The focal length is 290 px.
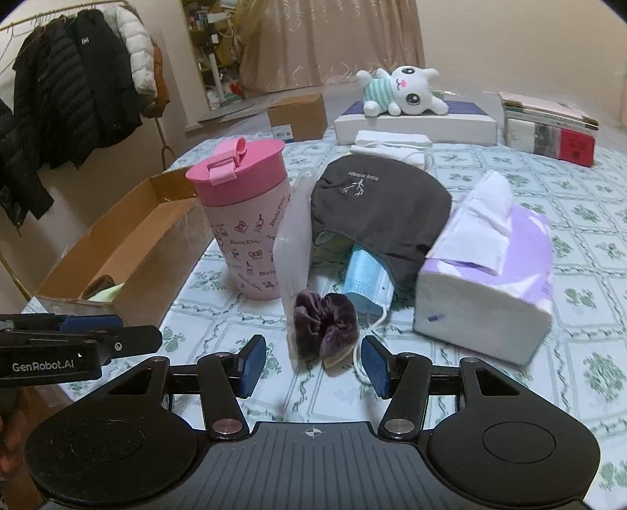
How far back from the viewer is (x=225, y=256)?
0.897 feet

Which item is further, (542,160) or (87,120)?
(87,120)

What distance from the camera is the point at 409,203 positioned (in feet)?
0.801

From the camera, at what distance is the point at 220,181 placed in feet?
0.665

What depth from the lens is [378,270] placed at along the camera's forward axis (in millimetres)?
232

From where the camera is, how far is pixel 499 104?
0.812 meters

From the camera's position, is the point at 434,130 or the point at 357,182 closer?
the point at 357,182

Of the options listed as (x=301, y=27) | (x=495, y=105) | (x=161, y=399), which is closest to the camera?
(x=161, y=399)

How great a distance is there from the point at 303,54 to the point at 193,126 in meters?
1.000

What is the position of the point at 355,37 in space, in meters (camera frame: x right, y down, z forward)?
(0.315, -1.677, 1.602)

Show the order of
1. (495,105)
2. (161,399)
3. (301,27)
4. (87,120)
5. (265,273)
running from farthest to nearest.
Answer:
(301,27) → (495,105) → (87,120) → (265,273) → (161,399)

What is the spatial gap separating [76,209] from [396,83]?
1.542m

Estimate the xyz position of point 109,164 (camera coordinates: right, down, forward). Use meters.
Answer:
(-1.116, -0.588, 1.265)

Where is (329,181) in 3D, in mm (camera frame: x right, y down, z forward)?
(18, -90, 284)

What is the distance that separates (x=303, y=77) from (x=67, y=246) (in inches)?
77.73

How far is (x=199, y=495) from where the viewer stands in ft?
0.118

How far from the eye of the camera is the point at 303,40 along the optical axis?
169.9 cm

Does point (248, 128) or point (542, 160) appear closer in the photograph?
point (542, 160)

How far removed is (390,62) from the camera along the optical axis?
1.638m

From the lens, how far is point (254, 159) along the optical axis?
0.214 metres

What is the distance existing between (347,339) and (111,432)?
0.168 m

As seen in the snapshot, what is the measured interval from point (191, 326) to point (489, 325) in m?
0.261

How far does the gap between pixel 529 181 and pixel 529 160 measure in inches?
4.16
